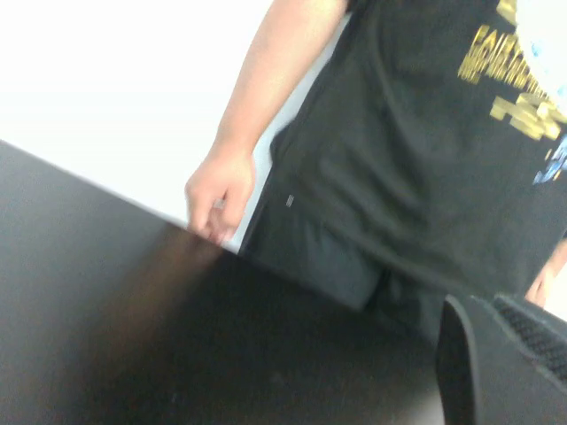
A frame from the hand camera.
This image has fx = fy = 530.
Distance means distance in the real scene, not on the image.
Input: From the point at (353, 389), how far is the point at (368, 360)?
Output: 55 millimeters
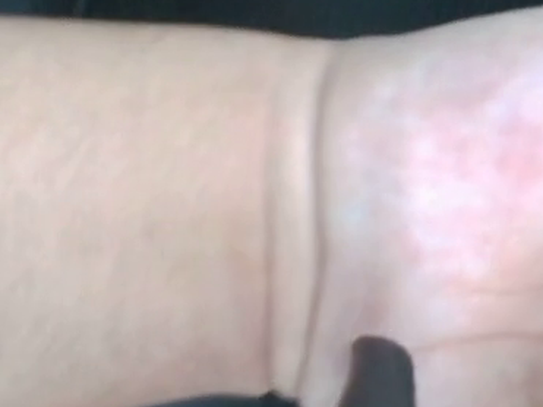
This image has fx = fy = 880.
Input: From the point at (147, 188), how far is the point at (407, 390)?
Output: 67 millimeters
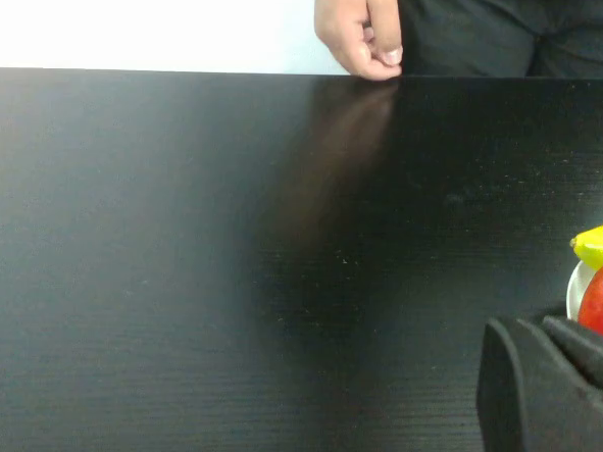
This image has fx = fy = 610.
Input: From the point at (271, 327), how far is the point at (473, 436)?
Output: 123 millimeters
